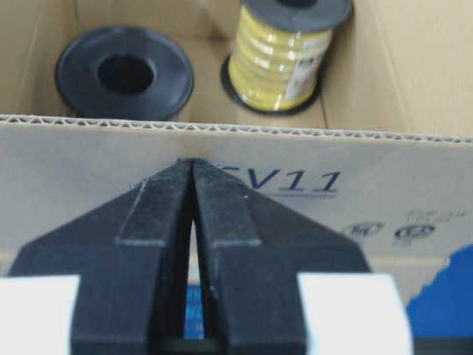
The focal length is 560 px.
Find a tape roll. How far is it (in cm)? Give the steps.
Pixel: (122, 73)
Endpoints: (56, 73), (193, 73)
Apparent size = 193 - 56 = 137 px
Real size ~ 7.7 cm
Distance = focal length * real size / apparent size = 560 * 7.7 / 137 = 31.5 cm
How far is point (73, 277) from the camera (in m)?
0.085
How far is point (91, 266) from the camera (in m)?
0.089
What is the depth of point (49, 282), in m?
0.084
